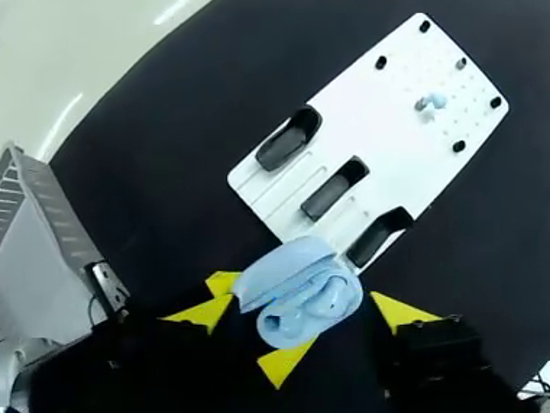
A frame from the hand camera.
Q1. please estimate depth for the spot at x=83, y=39
A1. around 13.1 inches

Q2. Please report the distance between the lens and the spot at x=374, y=326.
A2. around 3.4 inches

Q3. How much distance lies between the spot at x=83, y=39 and the spot at x=372, y=148, point to point?
A3. around 16.7 inches

Q4. Has the spot at x=107, y=36 got more than 8 inches of space between it and the camera? Yes or no?
A4. yes

Q5. please estimate depth for the spot at x=462, y=296
A5. around 11.0 inches

Q6. Compute the depth of the spot at x=249, y=77 in camera coordinates.
A6. around 11.9 inches

Q7. Camera distance of the spot at x=269, y=397?
A7. around 11.7 inches

Q8. How far away does the spot at x=372, y=148 sit from the point where this was shot?
A8. around 11.2 inches

